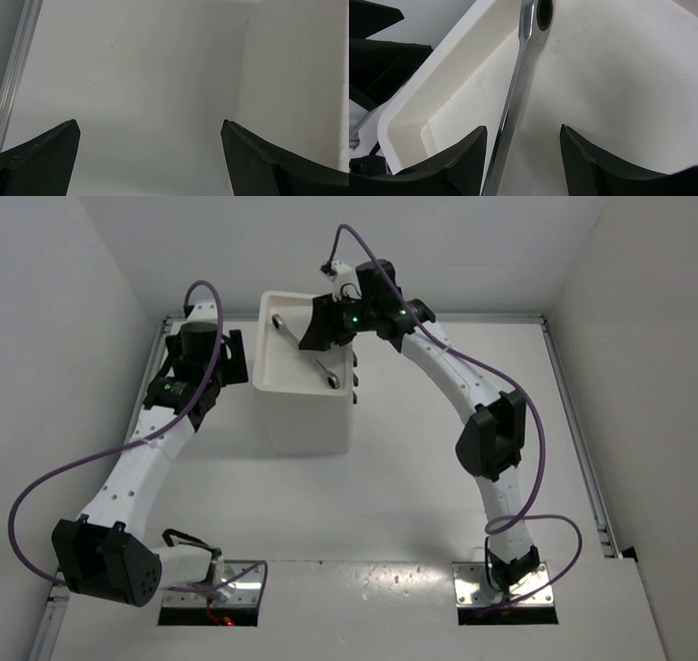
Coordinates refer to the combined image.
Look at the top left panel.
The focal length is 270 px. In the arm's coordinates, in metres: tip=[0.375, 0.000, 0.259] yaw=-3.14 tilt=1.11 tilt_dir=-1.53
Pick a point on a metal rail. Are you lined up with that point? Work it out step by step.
Metal rail: at (23, 45)
Spot straight below the gripper: (170, 147)
Offset right in the picture ≈ -0.249 m
Offset up in the picture ≈ 0.174 m
Picture right, in the arm's axes = (cos(yaw), sin(yaw)) = (cos(-3.14), sin(-3.14)) = (-1.000, -0.002)
Picture up, in the arm's axes = (-sin(yaw), cos(yaw)) = (0.002, -1.000)
Move = offset right × picture right + offset up × picture up = -0.249 × (-1.000, -0.002) + 0.174 × (0.002, -1.000) = (0.249, -0.174) m
New position = tip + move = (0.375, 0.000) + (0.249, -0.174) = (0.624, -0.174) m
Length of the move = √(0.249² + (-0.174)²) = 0.304 m
Lined up (within 0.02 m)? 0.304 ≥ 0.02, so no
